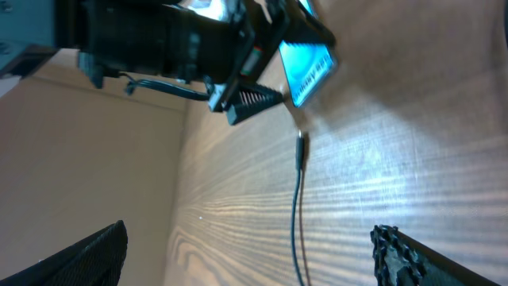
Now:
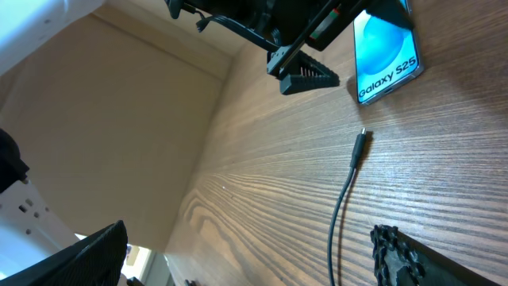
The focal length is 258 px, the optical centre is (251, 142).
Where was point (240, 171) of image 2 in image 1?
[211, 197]
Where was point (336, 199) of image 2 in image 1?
[291, 204]
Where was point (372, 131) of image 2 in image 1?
[308, 132]
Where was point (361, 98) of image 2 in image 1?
[296, 102]
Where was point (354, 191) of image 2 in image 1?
[304, 193]
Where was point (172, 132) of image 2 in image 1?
[143, 174]
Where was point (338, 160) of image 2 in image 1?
[287, 166]
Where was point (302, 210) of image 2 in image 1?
[268, 222]
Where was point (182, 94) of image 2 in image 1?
[146, 135]
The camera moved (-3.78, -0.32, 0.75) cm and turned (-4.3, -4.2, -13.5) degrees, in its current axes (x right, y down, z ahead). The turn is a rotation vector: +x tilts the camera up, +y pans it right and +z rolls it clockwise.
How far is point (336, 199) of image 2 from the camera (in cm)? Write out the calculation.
Same point in image 1: (291, 204)
Lens distortion: small
With the camera's turn undone = (291, 204) rotated by (4.3, 4.2, 13.5) degrees = (296, 194)
Parallax in x = 296 - 336 = -40 px
Pixels from centre = 296 - 251 = 45 px
Depth = (focal length × move right - pixels from centre × move ahead) / parallax = (258 × (-3.78) - 45 × 0.75) / (-40) = (-975.24 - 33.75) / (-40) = -1008.99 / (-40) = 25.2 cm
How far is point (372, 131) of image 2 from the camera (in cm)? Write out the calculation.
Same point in image 1: (308, 132)
Lens distortion: small
With the camera's turn undone = (308, 132) rotated by (4.3, 4.2, 13.5) degrees = (331, 129)
Parallax in x = 331 - 372 = -41 px
Pixels from centre = 331 - 251 = 80 px
Depth = (focal length × move right - pixels from centre × move ahead) / parallax = (258 × (-3.78) - 80 × 0.75) / (-41) = (-975.24 - 60) / (-41) = -1035.24 / (-41) = 25.2 cm
